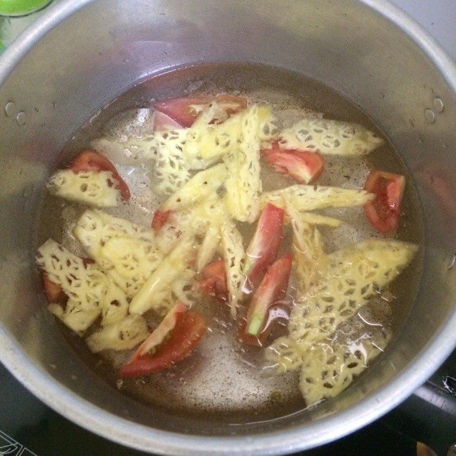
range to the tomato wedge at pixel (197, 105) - 39.9 centimeters
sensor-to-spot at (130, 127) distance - 40.1 centimeters
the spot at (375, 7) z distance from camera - 34.0 centimeters
